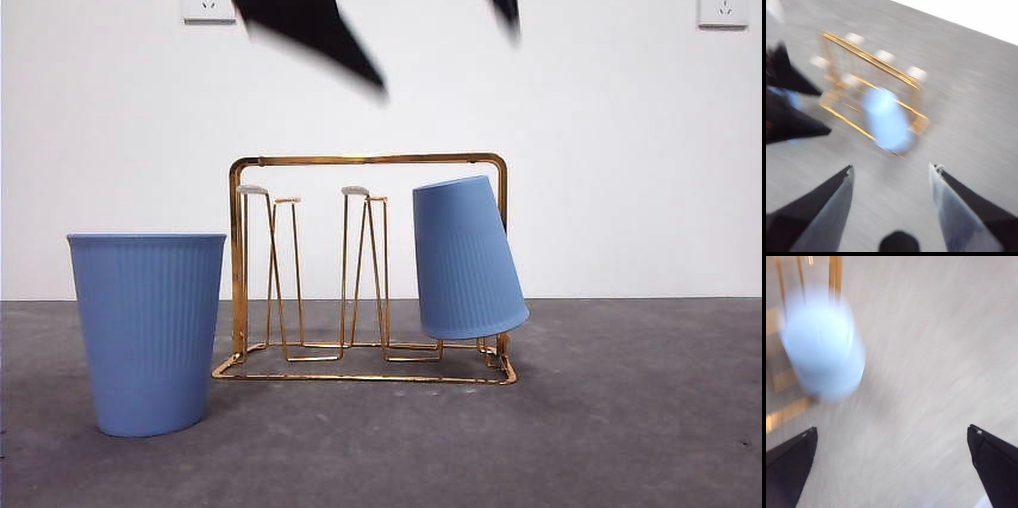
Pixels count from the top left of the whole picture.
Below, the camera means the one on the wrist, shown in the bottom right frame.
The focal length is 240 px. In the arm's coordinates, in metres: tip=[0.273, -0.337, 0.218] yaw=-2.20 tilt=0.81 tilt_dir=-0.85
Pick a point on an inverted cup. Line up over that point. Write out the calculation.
Inverted cup: at (823, 347)
Spot straight below the gripper: (857, 470)
Error right in the image: about -0.045 m
Error up in the image: about 0.076 m
Image right, in the arm's axes = (cos(yaw), sin(yaw)) = (cos(-2.20), sin(-2.20)) = (-0.589, -0.808)
Image up, in the arm's axes = (-sin(yaw), cos(yaw)) = (0.808, -0.589)
Move = error right * image right + error up * image up = -0.045 * (-0.589, -0.808) + 0.076 * (0.808, -0.589) = (0.088, -0.008) m
Target = tip + move = (0.273, -0.337) + (0.088, -0.008) = (0.361, -0.345) m
Distance to move = sqrt(0.088^2 + (-0.008)^2) = 0.088 m
Lined up to begin with (within 0.02 m)? 0.088 >= 0.02, so no
